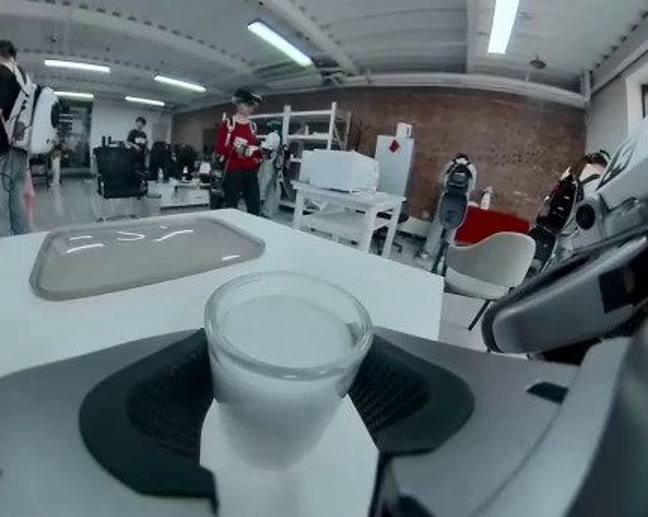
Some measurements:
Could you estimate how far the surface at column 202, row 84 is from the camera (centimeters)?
382.8 cm

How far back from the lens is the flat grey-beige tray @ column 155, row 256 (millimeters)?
296 mm

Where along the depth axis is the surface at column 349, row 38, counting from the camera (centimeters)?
233.2 cm

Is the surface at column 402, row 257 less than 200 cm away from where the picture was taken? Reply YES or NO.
NO

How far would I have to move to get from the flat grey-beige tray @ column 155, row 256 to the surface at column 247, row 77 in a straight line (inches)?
206.3 in

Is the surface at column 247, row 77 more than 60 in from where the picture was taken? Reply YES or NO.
YES

